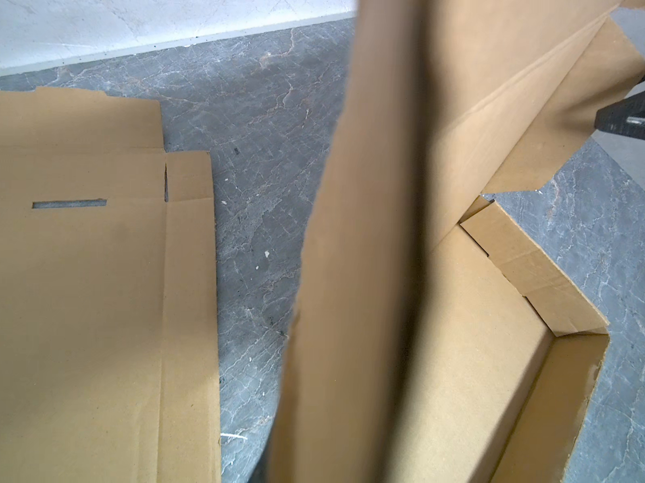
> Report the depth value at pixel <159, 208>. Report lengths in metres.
0.257 m
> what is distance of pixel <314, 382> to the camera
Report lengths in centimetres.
8.8 cm
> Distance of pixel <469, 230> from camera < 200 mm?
No
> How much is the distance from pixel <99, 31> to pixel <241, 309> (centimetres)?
35.9 cm
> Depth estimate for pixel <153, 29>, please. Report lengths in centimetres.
33.5 cm
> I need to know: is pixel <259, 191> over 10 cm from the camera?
Yes
